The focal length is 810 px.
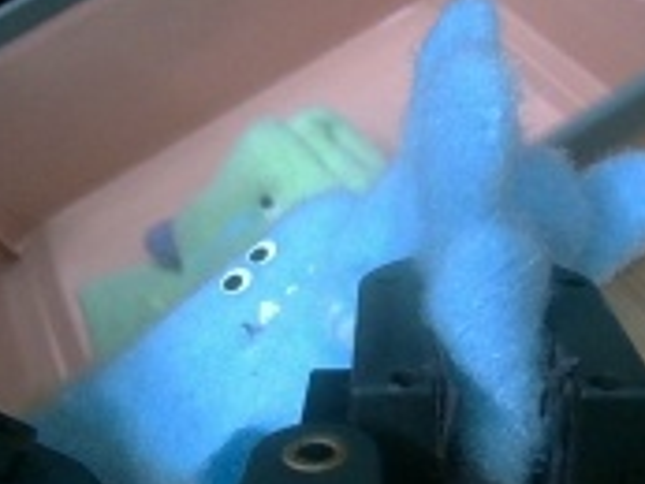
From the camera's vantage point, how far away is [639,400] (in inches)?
2.75

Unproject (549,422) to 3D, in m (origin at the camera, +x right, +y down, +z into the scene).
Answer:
(0.023, 0.018, 0.078)

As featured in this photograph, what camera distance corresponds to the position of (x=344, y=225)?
0.12 m

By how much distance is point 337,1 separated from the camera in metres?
0.36

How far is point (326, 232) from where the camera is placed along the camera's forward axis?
12.5 centimetres

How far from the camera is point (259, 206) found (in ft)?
0.88

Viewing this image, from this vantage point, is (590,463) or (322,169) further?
(322,169)

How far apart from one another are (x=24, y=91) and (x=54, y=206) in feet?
0.18

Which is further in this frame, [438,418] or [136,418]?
[136,418]

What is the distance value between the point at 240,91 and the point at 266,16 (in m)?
0.04

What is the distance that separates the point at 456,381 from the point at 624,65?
0.24 meters

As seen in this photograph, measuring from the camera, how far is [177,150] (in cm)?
36.5

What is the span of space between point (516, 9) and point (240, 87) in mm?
124

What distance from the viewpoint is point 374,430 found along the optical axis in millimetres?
74

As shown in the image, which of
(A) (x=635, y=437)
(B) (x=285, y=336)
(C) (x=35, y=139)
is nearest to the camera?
(A) (x=635, y=437)

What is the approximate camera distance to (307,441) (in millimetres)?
72

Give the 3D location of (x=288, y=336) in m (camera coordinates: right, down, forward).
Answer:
(-0.004, 0.013, 0.112)

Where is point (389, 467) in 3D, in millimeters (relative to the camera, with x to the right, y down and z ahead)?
(6, 21, 74)

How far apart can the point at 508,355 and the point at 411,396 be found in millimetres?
14

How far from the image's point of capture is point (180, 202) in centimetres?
34.6

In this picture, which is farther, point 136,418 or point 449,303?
point 136,418

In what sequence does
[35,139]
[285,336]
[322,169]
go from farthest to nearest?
[35,139], [322,169], [285,336]

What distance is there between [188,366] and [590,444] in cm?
7.2
